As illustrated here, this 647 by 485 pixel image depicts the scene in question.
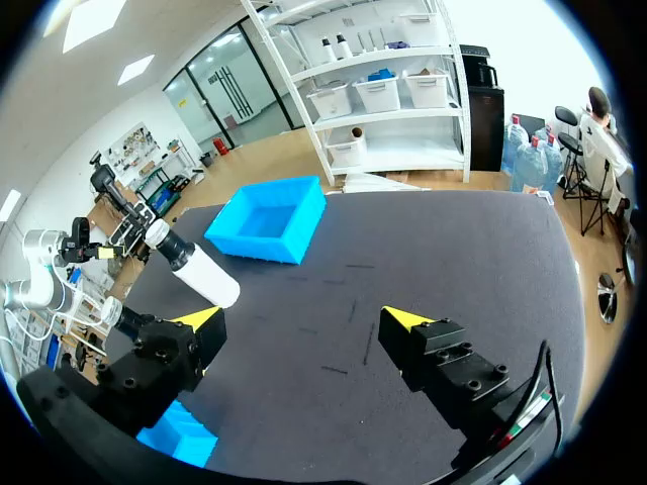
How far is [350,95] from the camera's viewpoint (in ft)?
4.129

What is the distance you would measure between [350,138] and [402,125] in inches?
21.86

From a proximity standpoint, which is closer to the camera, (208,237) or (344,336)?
(344,336)

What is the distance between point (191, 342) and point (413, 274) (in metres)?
0.288

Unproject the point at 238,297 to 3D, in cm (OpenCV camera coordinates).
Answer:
(-13.8, 11.4, 37.4)

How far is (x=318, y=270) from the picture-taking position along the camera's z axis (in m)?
0.351

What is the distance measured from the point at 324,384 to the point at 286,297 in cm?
15.5

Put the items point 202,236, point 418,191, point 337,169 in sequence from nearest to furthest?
point 418,191
point 202,236
point 337,169

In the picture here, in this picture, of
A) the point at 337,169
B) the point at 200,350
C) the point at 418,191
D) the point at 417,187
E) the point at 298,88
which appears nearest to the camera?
the point at 200,350

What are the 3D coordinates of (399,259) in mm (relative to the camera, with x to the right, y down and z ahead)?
(134, 34, 306)

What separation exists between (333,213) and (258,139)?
401.2 cm

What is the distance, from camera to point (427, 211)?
1.122 ft

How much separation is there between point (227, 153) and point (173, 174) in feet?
4.310

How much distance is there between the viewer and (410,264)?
0.961 feet

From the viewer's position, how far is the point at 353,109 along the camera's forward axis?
131.9cm

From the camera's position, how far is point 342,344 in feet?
0.834

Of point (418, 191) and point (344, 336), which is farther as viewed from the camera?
point (418, 191)

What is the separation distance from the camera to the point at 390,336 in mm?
87

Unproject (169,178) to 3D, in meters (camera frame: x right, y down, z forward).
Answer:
(-2.937, -1.206, 3.592)

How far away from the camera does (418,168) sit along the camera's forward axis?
1.371 m

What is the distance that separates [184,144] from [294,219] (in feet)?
16.762

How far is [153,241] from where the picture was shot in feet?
0.817
